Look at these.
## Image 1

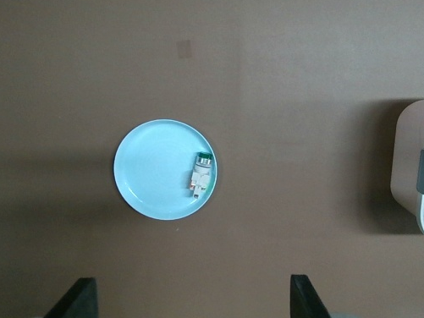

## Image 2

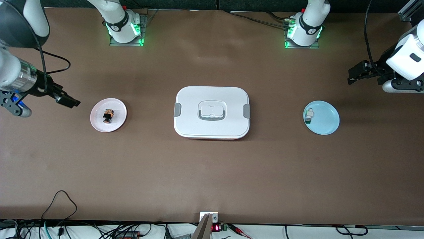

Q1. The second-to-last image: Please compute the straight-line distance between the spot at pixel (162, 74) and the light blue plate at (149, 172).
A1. 7.0 in

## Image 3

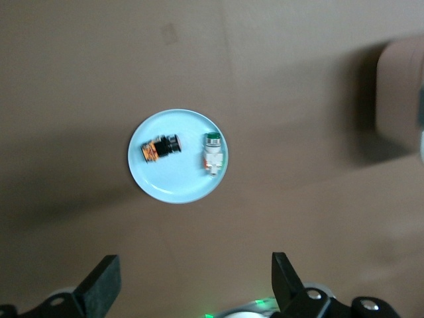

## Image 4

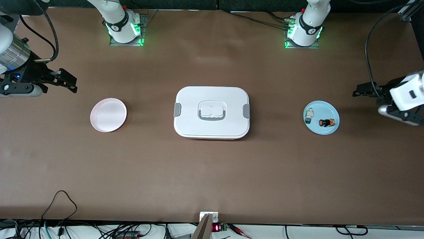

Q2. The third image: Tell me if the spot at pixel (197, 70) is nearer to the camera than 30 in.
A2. yes

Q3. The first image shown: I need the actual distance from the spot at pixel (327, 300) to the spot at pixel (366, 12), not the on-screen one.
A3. 21.5 in

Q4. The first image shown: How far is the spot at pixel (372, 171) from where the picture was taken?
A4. 23.8 in

